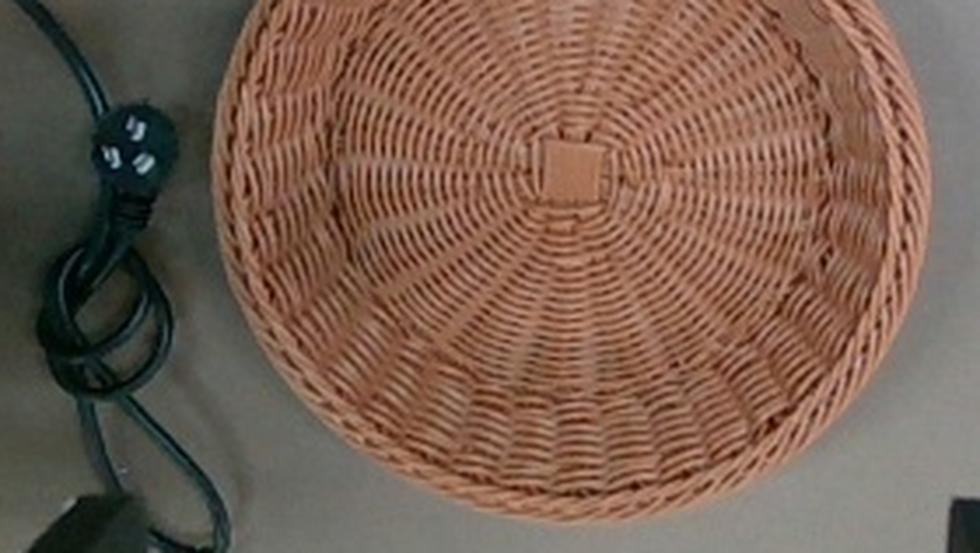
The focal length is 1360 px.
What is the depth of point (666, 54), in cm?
57.5
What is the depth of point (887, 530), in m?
0.643
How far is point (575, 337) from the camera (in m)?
0.609
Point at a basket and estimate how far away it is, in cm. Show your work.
Pixel: (575, 166)
Edge pixels: (215, 178), (929, 178)
Size in the image = 929 - 215 = 714 px
Real size ≈ 28.9 cm
Depth = focal length × real size / size in the image = 1360 × 28.9 / 714 = 55.0 cm
